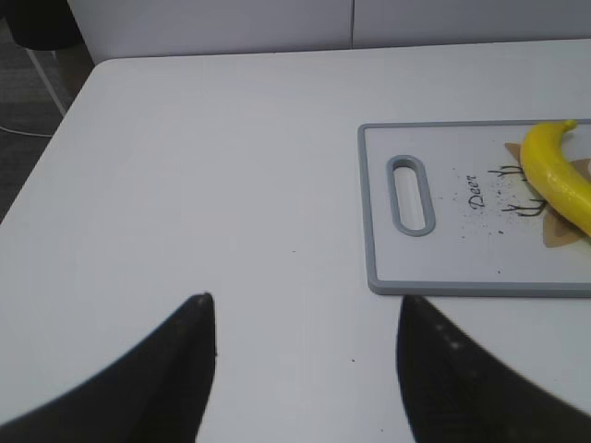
Measure how far point (234, 137) and the board near (443, 268) are from each other. Use mm. Leave out the unit.
=> 285
Less than 700 mm from the camera: is that where point (1, 354) is? Answer yes or no.
=> Yes.
Tell me the depth offset from point (576, 343) to point (234, 137). Use mm. Leave out the unit.
=> 188
Distance from point (576, 343) to point (564, 78) (mm)? Leave out the unit.
=> 377
Checking: how far is point (273, 40) from point (35, 149) (mm)? Leave out the unit.
=> 1356
Hey, which is nearer the camera, point (307, 370) or point (273, 40)?
=> point (307, 370)
Can you tell how far the board near (443, 268) is from the camera (mm)? Leave out the unit.
=> 398
Find the depth of point (35, 149). Use mm. Leave out the unit.
=> 1662
